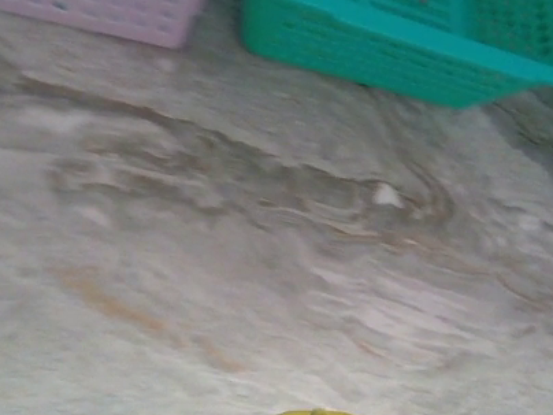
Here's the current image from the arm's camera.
Taking depth into account, the point at column 492, row 277 and the point at column 14, row 141 are thirty-four centimetres apart.
Taking depth into account, the point at column 349, row 396 and the point at column 48, row 34 are thirty centimetres apart.
Taking depth into account, the point at column 170, row 239 and the point at column 522, row 18 are thirty-two centimetres apart.
Depth comparison of the point at column 170, row 239 and the point at column 522, row 18: the farther is the point at column 522, row 18.
Of the point at column 349, row 396 and the point at column 492, row 277, the one farther from the camera is the point at column 492, row 277.
The distance between the lens and the point at column 115, row 341 is thirty centimetres.
